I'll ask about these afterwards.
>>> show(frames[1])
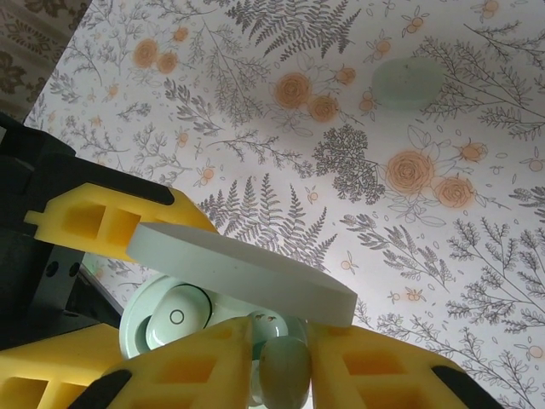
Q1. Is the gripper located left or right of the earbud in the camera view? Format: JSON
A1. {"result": "right"}

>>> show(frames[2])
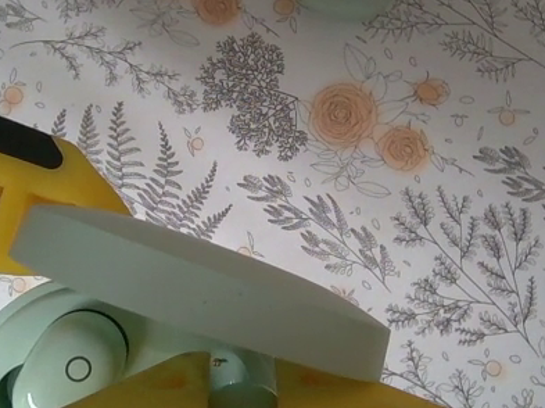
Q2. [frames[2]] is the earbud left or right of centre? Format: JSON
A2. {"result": "left"}

